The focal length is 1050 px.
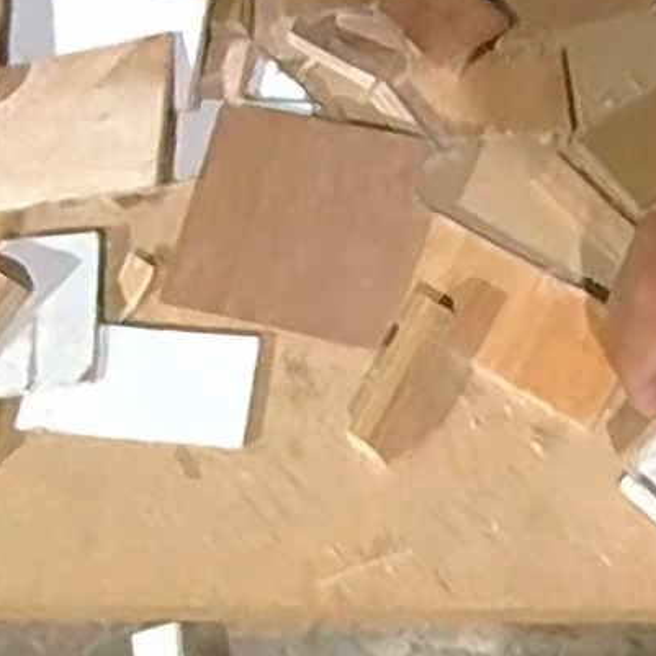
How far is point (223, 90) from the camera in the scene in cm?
51.4

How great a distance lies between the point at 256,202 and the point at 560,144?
0.487ft

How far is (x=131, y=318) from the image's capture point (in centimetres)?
49.0

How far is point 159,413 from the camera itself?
0.473 meters

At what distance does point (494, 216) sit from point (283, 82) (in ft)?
0.417

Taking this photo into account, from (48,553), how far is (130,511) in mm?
37

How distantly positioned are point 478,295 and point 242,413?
0.116 m

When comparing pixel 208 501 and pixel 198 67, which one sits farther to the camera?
pixel 198 67

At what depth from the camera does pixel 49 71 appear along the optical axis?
52.3cm

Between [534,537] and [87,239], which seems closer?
[534,537]

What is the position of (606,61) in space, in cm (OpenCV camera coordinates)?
(13.9, -13.3, 50.5)

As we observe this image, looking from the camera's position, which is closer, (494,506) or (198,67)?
(494,506)

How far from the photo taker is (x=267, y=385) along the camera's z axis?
472 mm

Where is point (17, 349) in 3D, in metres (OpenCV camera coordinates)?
(-0.136, 0.009, 0.483)

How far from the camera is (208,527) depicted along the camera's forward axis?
45.6cm

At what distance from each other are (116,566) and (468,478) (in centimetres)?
15.2

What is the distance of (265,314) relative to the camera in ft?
1.552

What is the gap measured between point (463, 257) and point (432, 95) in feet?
0.299

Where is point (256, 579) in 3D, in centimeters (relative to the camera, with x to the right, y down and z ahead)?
(-2.9, 10.4, 44.8)

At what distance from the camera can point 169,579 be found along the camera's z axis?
0.454m

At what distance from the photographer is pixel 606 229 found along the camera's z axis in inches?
18.66
